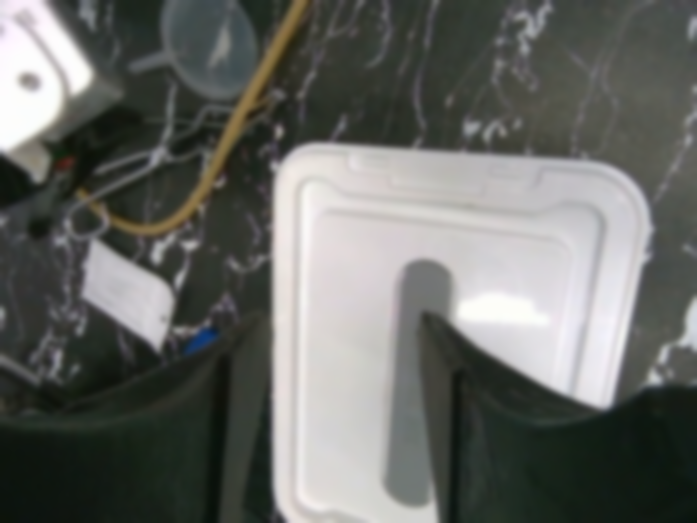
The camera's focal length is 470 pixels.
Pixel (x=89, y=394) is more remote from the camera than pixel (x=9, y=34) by 29.2cm.
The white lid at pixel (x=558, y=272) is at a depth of 24.5cm.
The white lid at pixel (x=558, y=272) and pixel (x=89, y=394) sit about 43.3cm from each other.
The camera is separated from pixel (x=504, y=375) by 9.0cm.
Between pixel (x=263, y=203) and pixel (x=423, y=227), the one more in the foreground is pixel (x=423, y=227).
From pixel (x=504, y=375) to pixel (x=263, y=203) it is 26.2cm.
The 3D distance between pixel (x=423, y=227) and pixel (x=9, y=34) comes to 19.9cm.
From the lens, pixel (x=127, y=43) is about 34.6cm away.
